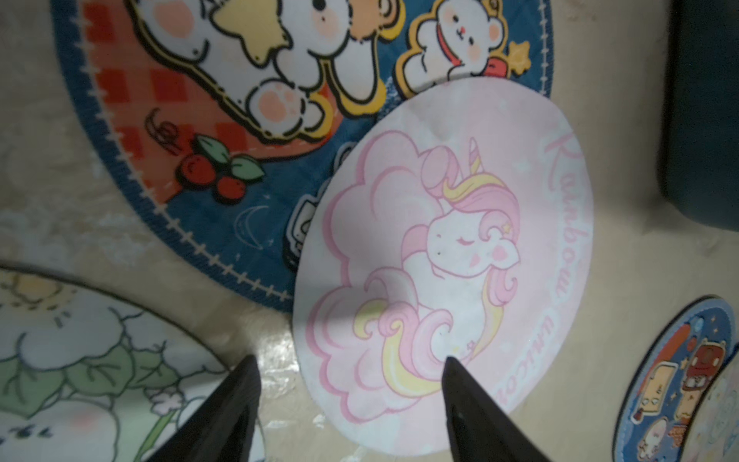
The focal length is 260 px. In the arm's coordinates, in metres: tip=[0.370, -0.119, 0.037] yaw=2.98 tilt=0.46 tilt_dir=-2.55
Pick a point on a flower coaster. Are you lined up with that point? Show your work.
Flower coaster: pixel (80, 351)
Where the gripper would land: (347, 344)
Offset right in the image ≈ -0.087 m
Offset up in the image ≈ 0.016 m (measured in the arm's xy plane; from this camera angle, the point appears below the landing spot)
Image right, in the arm's axes = (cos(yaw), sin(yaw)) = (cos(2.98), sin(2.98)) = (-0.987, 0.161)
Image up, in the arm's axes = (-sin(yaw), cos(yaw)) = (-0.161, -0.987)
Move = offset right × image right + offset up × image up = -0.087 × (-0.987, 0.161) + 0.016 × (-0.161, -0.987) = (0.083, -0.030) m
Target = tip + move = (0.370, -0.119) + (0.083, -0.030) = (0.453, -0.149) m
Distance to move = √(0.083² + (-0.030)²) = 0.088 m
Lined up (within 0.02 m)? 0.088 ≥ 0.02, so no
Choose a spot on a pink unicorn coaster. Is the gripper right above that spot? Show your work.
Pink unicorn coaster: pixel (440, 260)
Where the gripper would land: (347, 344)
Offset right in the image ≈ 0.045 m
Offset up in the image ≈ 0.031 m
Image right, in the arm's axes = (cos(yaw), sin(yaw)) = (cos(2.98), sin(2.98)) = (-0.987, 0.161)
Image up, in the arm's axes = (-sin(yaw), cos(yaw)) = (-0.161, -0.987)
Move = offset right × image right + offset up × image up = 0.045 × (-0.987, 0.161) + 0.031 × (-0.161, -0.987) = (-0.049, -0.023) m
Target = tip + move = (0.370, -0.119) + (-0.049, -0.023) = (0.321, -0.142) m
Distance to move = √((-0.049)² + (-0.023)²) = 0.054 m
Lined up (within 0.02 m)? 0.054 ≥ 0.02, so no
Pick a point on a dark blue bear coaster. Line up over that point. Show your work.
Dark blue bear coaster: pixel (239, 132)
Where the gripper would land: (347, 344)
Offset right in the image ≈ -0.035 m
Offset up in the image ≈ 0.080 m
Image right, in the arm's axes = (cos(yaw), sin(yaw)) = (cos(2.98), sin(2.98)) = (-0.987, 0.161)
Image up, in the arm's axes = (-sin(yaw), cos(yaw)) = (-0.161, -0.987)
Move = offset right × image right + offset up × image up = -0.035 × (-0.987, 0.161) + 0.080 × (-0.161, -0.987) = (0.022, -0.085) m
Target = tip + move = (0.370, -0.119) + (0.022, -0.085) = (0.392, -0.204) m
Distance to move = √(0.022² + (-0.085)²) = 0.088 m
Lined up before the move (within 0.02 m)? 0.088 ≥ 0.02, so no
